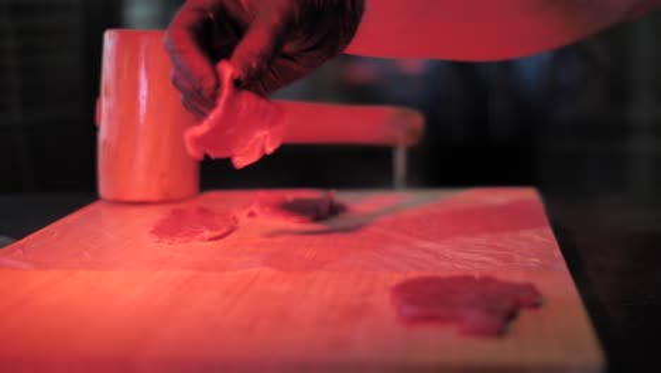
Input: How big is the raw meat slice near [463, 303] along its longest side?
Output: 0.105 metres
